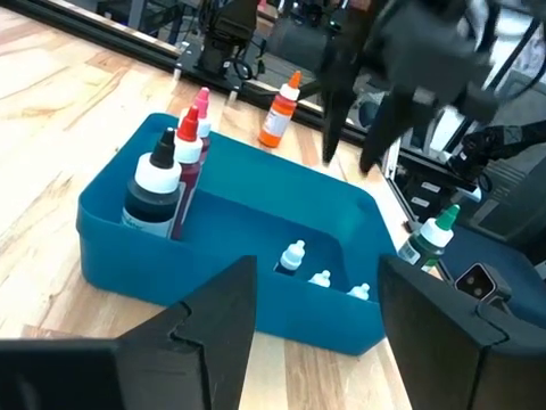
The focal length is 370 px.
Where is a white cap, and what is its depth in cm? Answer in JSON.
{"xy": [156, 180], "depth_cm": 23.3}
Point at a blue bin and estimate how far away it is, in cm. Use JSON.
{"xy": [267, 204], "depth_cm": 42.7}
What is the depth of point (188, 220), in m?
0.365
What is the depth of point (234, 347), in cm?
8.0
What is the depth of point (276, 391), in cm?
25.5
